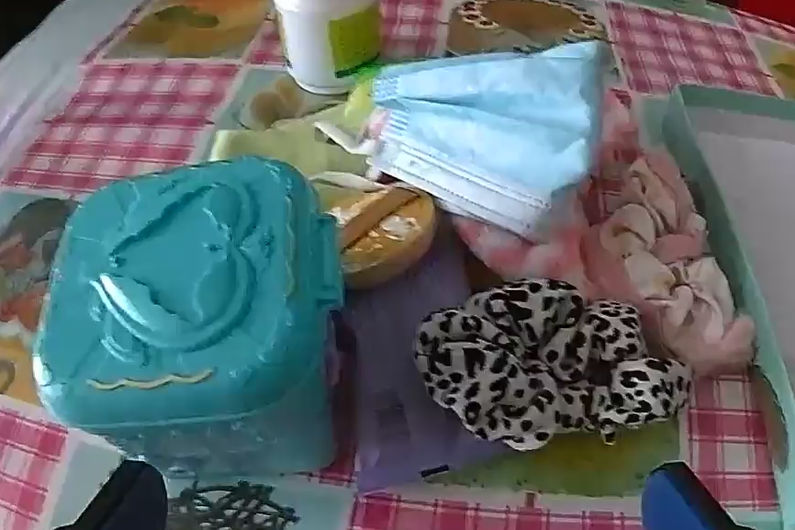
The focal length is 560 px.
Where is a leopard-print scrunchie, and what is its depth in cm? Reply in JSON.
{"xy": [518, 364], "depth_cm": 16.5}
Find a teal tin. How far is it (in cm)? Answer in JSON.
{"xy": [196, 285], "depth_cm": 12.9}
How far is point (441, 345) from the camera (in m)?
0.170
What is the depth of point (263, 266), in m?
0.136
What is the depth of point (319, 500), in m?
0.188
